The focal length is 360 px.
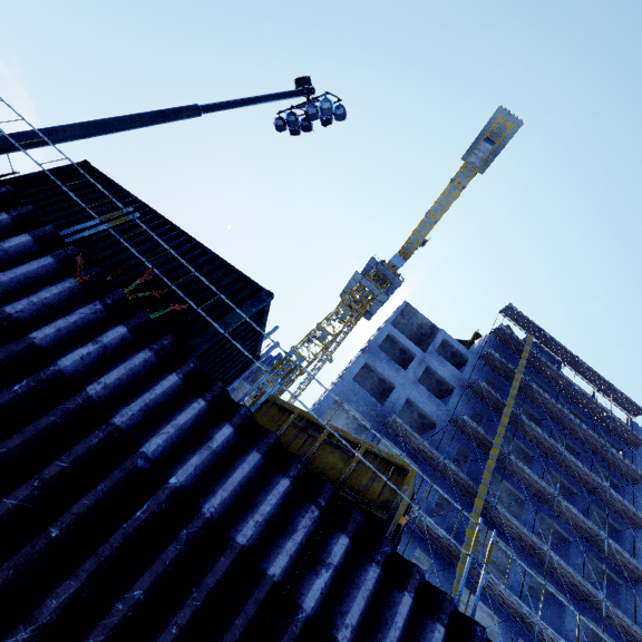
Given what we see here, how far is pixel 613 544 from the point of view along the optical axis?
2329cm

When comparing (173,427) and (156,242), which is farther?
(156,242)

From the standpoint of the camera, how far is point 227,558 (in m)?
3.87

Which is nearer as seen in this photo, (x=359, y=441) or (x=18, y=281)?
(x=18, y=281)

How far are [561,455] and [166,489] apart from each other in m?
31.6

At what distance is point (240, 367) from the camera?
8.66 m

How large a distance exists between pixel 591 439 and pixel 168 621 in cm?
3586

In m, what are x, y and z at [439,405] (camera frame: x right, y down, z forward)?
(9.02, 6.41, 26.91)

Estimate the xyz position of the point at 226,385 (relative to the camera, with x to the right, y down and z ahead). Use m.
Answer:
(-2.22, 1.52, 8.45)

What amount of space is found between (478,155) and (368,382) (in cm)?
3080

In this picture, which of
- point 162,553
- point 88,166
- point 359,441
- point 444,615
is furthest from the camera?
point 88,166

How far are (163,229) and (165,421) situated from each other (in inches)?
200

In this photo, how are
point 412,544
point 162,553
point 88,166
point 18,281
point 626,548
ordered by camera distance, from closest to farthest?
point 162,553
point 18,281
point 88,166
point 412,544
point 626,548

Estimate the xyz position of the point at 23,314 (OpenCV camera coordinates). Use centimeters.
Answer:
(-379, -7, 459)

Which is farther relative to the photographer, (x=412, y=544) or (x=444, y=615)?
(x=412, y=544)

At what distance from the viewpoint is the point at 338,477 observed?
631cm

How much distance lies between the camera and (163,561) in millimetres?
3666

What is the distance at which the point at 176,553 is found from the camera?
3743 millimetres

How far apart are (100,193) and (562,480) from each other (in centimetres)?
3414

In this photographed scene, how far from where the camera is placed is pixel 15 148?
7084 mm

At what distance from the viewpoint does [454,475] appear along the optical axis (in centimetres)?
2268

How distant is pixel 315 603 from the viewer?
3.94 meters

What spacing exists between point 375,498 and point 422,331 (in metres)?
28.5
